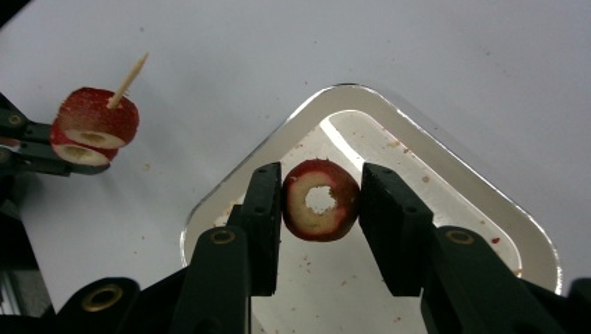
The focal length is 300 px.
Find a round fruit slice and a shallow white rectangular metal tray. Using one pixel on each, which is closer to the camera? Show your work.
Round fruit slice: at (321, 221), depth ~ 8.4 cm
Shallow white rectangular metal tray: at (351, 128), depth ~ 18.6 cm
Compare the depths: 8.4 < 18.6
Answer: round fruit slice
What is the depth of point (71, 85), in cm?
27.7
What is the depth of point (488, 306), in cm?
4.8
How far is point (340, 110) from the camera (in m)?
0.19
